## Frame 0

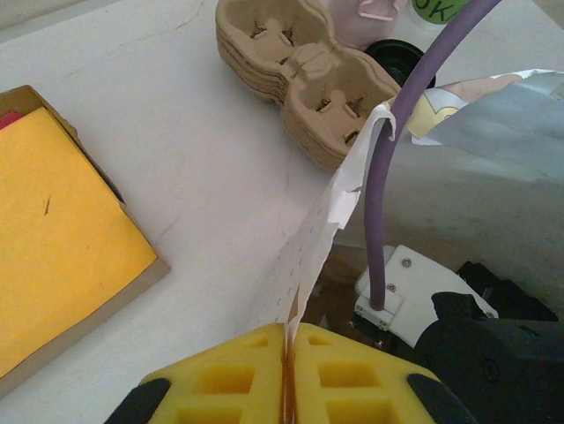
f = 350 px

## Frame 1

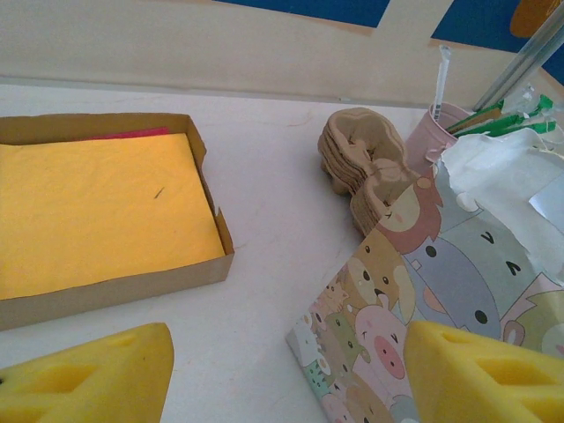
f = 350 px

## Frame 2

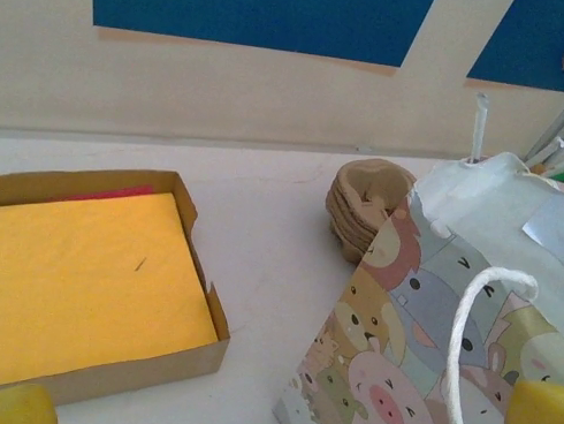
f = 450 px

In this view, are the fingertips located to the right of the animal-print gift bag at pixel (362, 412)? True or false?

false

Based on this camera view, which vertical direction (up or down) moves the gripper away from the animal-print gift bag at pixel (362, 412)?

up

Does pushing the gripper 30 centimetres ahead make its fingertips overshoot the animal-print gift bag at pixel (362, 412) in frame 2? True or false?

true

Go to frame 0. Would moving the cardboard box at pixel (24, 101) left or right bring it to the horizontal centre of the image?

right

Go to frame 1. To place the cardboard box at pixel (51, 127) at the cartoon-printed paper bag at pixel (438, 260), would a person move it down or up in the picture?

down

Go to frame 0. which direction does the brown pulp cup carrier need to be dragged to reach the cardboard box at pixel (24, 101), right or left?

left

